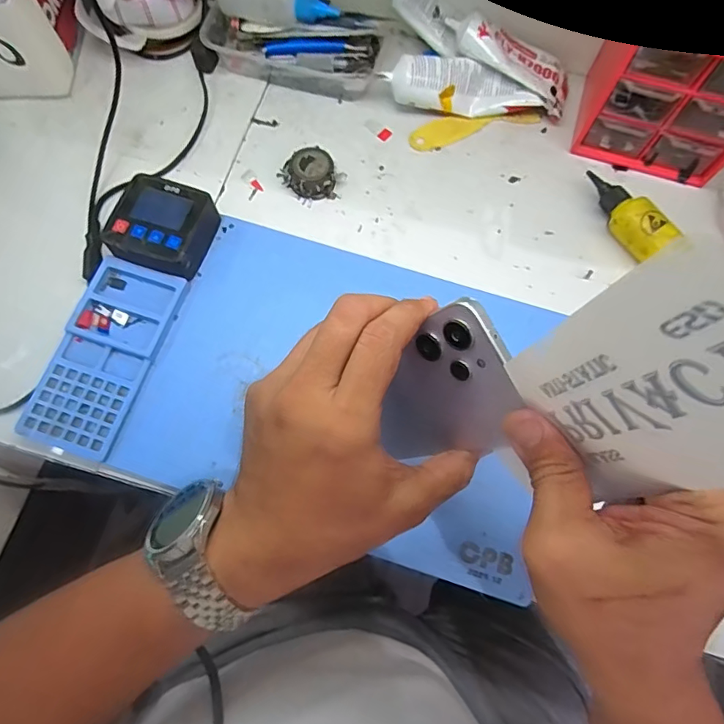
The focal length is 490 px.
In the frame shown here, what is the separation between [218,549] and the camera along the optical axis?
0.789 ft

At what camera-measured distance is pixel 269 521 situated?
23.2 centimetres

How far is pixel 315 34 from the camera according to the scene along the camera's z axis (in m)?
0.468

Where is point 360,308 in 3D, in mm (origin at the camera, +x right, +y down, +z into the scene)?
(-1, -24, 225)

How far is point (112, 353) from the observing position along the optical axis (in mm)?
377

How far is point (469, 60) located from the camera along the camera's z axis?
0.443 meters

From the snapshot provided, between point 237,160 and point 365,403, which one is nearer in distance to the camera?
point 365,403

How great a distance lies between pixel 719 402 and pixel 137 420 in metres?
0.358

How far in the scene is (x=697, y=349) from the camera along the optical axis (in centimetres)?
12.6

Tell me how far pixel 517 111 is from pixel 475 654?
0.531 metres

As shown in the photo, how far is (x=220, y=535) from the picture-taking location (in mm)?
243

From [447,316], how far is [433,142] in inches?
11.44

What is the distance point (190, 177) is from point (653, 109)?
0.401 metres

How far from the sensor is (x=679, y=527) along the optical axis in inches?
6.69

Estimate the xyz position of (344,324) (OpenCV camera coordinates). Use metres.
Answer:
(-0.008, -0.017, 0.222)

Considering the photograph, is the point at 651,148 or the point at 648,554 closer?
the point at 648,554

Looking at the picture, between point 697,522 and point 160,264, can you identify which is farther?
point 160,264

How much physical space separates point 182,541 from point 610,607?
18.9 cm

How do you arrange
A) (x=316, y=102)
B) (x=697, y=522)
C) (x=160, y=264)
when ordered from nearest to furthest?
1. (x=697, y=522)
2. (x=160, y=264)
3. (x=316, y=102)

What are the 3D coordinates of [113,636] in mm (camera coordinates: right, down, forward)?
(-126, 139, 251)

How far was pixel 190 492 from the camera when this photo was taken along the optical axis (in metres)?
0.272

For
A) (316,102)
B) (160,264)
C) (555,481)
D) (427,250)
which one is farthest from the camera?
(316,102)

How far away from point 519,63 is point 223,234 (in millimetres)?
308
